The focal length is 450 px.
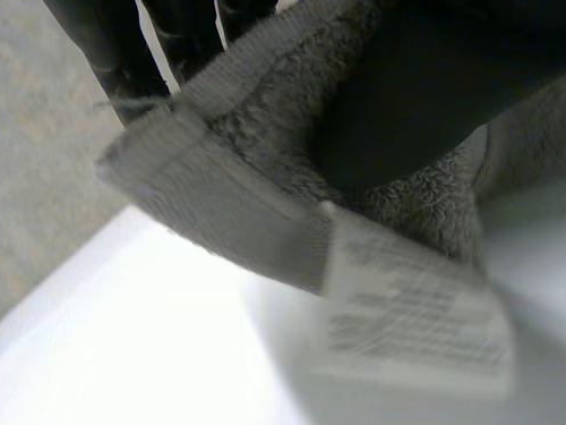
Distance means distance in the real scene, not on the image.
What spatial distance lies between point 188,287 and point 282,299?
10.4 centimetres

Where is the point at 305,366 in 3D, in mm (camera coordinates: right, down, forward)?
(9, 61, 178)

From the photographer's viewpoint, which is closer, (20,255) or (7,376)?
(7,376)

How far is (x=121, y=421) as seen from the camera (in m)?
0.236

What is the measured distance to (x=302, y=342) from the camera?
0.623 feet

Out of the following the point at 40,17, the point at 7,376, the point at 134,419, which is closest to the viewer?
the point at 134,419

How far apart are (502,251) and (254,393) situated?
0.114 meters

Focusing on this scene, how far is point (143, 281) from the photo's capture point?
1.211 ft

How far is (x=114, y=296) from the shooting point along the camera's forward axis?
38.7 cm

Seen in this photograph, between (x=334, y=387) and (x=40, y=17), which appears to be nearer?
(x=334, y=387)

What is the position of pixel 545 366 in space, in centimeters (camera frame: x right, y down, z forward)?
(7.2, 4.2, 11.7)

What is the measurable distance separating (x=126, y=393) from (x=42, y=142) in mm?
430

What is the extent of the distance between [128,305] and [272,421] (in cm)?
21.7

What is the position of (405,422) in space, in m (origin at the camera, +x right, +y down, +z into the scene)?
(0.037, 0.063, 0.132)

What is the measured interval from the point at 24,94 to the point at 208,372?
489 mm

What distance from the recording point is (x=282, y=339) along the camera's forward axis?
20.1 centimetres

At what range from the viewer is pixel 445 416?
0.411 feet

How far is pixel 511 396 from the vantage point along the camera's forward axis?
118mm

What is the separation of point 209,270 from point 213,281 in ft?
0.061

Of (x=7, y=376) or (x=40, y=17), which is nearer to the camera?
(x=7, y=376)

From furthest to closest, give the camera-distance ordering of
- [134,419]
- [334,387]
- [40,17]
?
[40,17]
[134,419]
[334,387]

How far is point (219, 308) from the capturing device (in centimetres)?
25.9

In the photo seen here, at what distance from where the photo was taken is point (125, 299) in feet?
1.194
